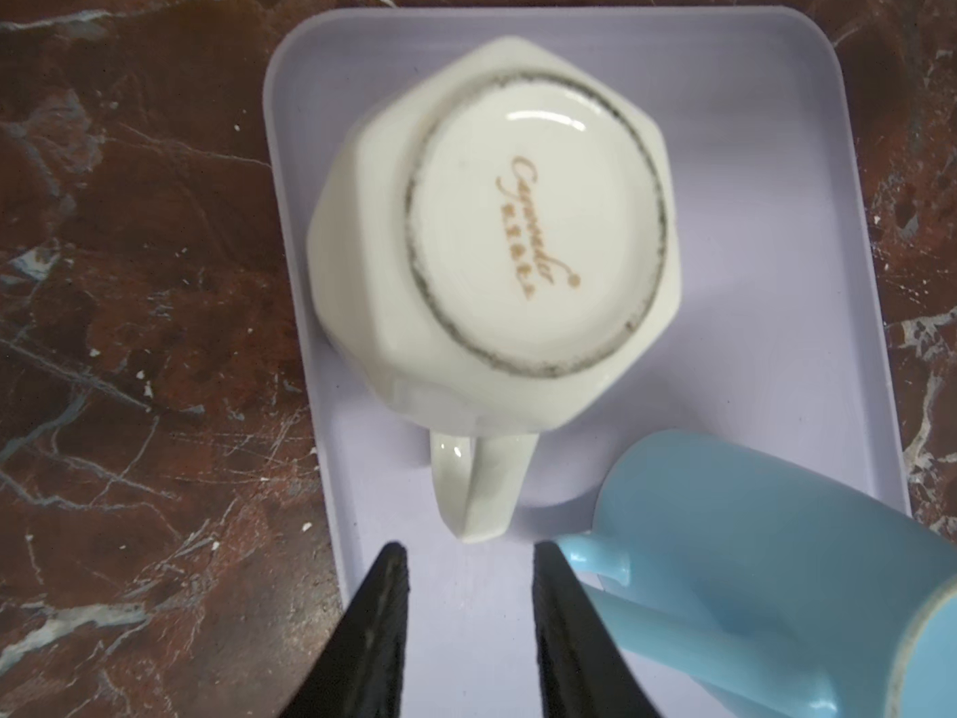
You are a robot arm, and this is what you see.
1. Sweeping a sheet leftward across the whole view, which ends up covered first: the blue mug at (778,586) or the cream mug at (493,244)?
(A) the cream mug (B) the blue mug
(B)
2. If the camera photo were rotated 360 degrees, which side of the blue mug at (778,586) would the cream mug at (493,244) appear on: right or left?
(A) left (B) right
(A)
3. If two balls were rolled at equal speed straight from the camera, one to the blue mug at (778,586) and one to the cream mug at (493,244), which object would be hit first, the blue mug at (778,586) or the cream mug at (493,244)?
(A) the cream mug (B) the blue mug
(A)
4. To centre the lilac tray at (764,368) by trimming the frame, which side should I trim, right or left?
(A) right (B) left
(B)
